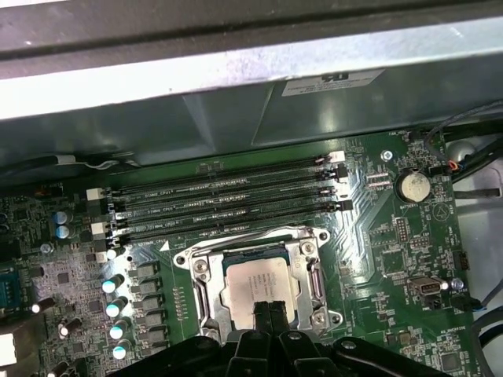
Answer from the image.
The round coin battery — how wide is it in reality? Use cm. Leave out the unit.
2.3
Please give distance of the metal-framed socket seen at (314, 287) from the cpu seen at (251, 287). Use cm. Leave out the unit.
4.1
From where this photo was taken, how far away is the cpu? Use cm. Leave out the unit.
19.7
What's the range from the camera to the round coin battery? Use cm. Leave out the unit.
20.7
